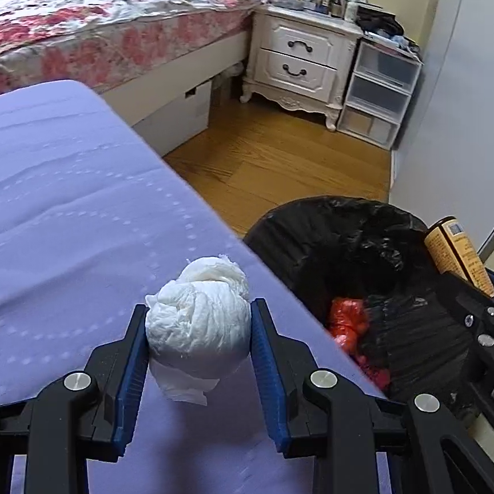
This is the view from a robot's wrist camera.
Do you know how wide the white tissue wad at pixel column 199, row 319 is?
~1.2 inches
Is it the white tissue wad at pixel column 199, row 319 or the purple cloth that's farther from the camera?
the purple cloth
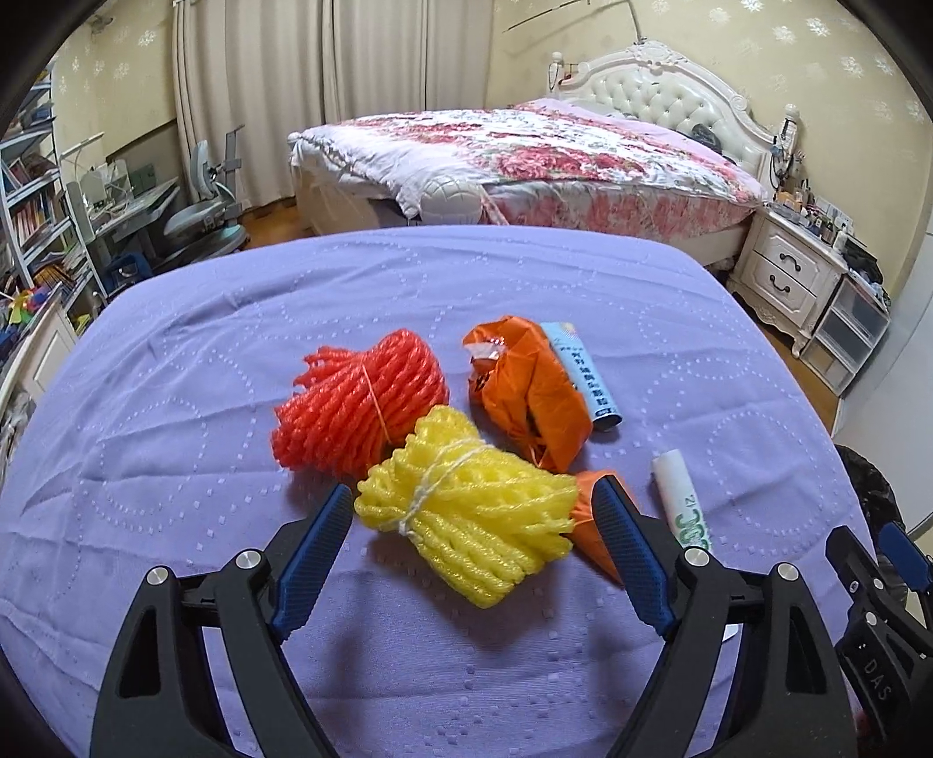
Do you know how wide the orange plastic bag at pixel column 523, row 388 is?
~1.5 inches
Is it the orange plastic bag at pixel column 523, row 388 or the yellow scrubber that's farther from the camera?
the orange plastic bag
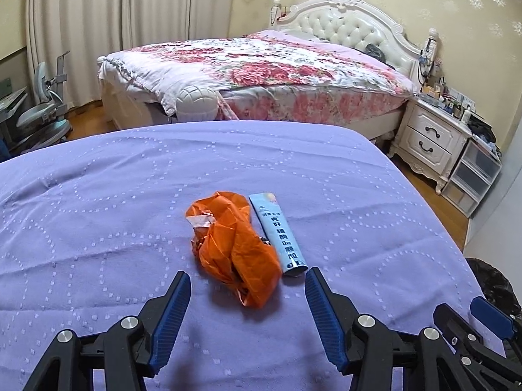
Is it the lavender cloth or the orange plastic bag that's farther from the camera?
the lavender cloth
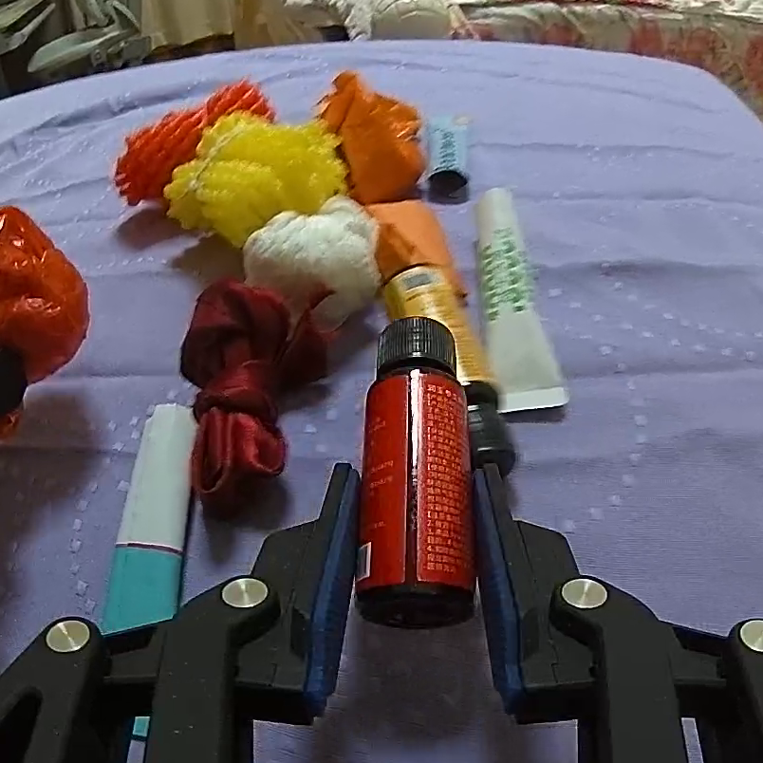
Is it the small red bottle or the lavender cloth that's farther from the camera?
the lavender cloth
